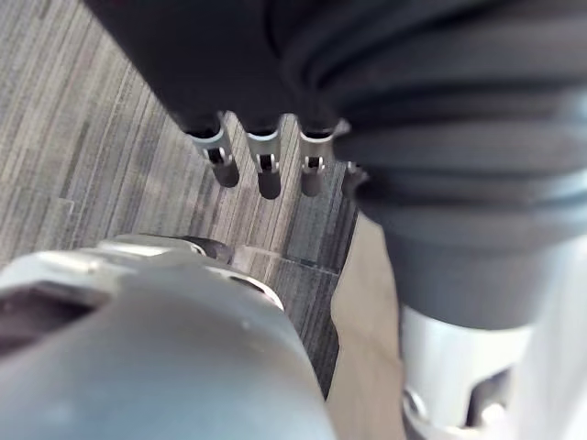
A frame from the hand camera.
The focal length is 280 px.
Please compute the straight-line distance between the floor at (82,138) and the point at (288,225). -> Somewhere around 18.3 inches.
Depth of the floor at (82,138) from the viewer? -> Approximately 22.4 inches.
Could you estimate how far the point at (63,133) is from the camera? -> It's 22.1 inches away.
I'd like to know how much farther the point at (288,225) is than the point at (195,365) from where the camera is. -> It's 22.5 inches deeper.
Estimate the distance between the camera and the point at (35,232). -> 21.7 inches or so.
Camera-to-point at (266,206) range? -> Looks like 25.7 inches.
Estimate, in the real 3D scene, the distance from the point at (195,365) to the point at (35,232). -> I'd say 26.7 inches.
